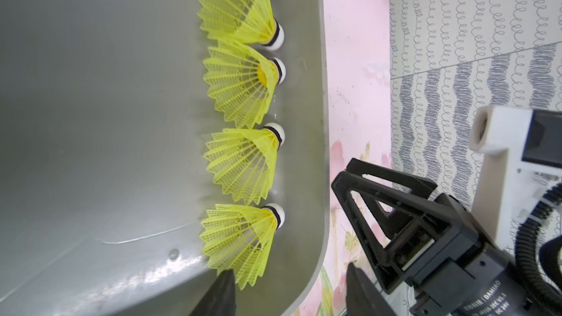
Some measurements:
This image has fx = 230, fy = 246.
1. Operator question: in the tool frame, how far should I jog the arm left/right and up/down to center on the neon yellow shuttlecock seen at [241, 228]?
left: 1.9 inches / down: 2.7 inches
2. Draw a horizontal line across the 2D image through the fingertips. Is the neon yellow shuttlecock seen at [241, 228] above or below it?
above
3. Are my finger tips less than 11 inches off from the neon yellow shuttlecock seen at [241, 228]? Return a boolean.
true
